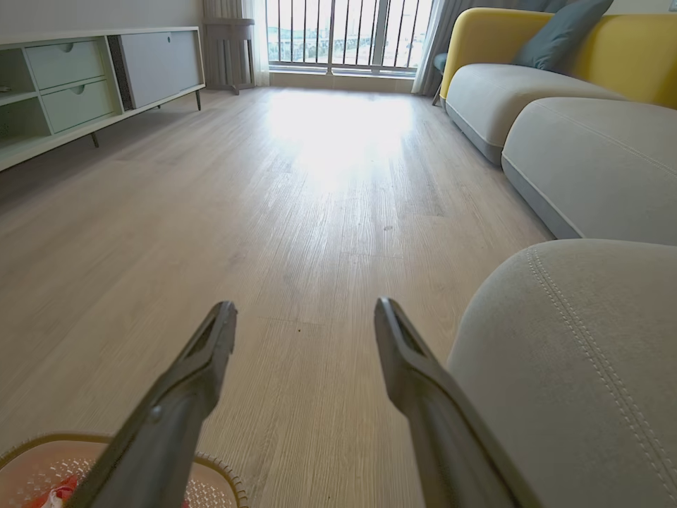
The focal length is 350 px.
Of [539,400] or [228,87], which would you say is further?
[228,87]

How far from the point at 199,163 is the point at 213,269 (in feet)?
2.792

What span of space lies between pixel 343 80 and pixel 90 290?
3208mm

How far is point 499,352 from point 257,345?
46.1cm

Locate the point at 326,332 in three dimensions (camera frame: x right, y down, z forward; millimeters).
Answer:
(-26, 167, 742)

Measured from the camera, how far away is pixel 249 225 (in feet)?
3.615

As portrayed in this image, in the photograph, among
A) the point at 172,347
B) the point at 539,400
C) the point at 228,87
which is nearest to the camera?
the point at 539,400

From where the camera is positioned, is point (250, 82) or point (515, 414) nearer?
point (515, 414)

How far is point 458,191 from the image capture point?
4.654 ft

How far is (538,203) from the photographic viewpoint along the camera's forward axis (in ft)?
3.894

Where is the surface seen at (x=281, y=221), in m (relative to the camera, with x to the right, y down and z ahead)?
(-0.190, -0.107, 1.139)

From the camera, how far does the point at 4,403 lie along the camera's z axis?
21.14 inches

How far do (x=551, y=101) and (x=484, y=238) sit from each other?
0.590 meters

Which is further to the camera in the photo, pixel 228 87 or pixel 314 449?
pixel 228 87

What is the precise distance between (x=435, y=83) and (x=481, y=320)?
3.335m

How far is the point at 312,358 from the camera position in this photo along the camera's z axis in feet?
2.231

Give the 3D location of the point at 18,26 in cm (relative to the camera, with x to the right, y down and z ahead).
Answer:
(-141.0, -101.3, 134.5)

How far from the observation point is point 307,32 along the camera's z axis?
341.8 cm

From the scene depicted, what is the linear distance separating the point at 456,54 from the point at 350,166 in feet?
5.056

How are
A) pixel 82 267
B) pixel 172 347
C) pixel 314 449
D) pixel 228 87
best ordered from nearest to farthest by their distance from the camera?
pixel 314 449 < pixel 172 347 < pixel 82 267 < pixel 228 87

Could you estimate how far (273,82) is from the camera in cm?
340.7

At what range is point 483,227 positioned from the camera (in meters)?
1.181

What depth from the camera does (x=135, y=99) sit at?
160.4 centimetres
